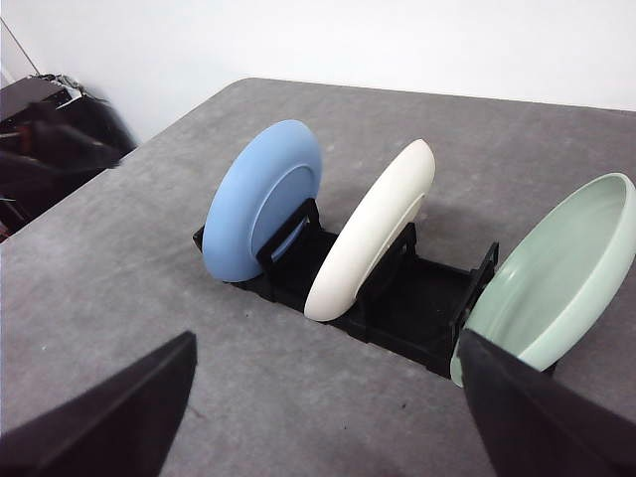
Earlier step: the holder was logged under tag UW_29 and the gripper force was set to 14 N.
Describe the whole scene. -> Three plates, one blue, one cream and one pale green, stand tilted in a black rack on a dark grey surface. Blurry dark gripper fingers show at the bottom of the view, with a pale wall behind and a dark blurred object at the left.
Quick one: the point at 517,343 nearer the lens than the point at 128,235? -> Yes
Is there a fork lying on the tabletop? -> No, there is no fork on the tabletop.
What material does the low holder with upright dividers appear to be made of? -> It appears to be made of hard plastic.
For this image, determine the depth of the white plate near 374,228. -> Approx. 32.3 centimetres
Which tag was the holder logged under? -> UW_29
